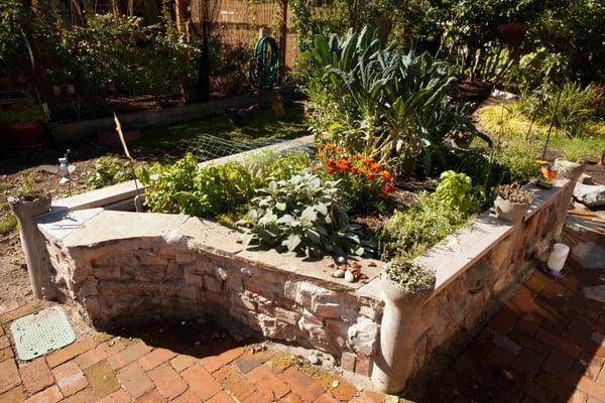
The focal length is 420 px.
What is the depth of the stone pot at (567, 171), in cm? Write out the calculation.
Endpoints: (552, 166), (584, 170)
Physical size: about 27.9 cm
Apparent size = sqrt((584 - 552)^2 + (170 - 166)^2) = 32 px
Depth = focal length * physical size / apparent size = 420 * 27.9 / 32 = 366.2 cm
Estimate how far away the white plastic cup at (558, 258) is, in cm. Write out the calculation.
Endpoints: (564, 243), (552, 273)
Physical size: about 26.3 cm
Apparent size = sqrt((564 - 552)^2 + (273 - 243)^2) = 32 px
Depth = focal length * physical size / apparent size = 420 * 26.3 / 32 = 345.2 cm
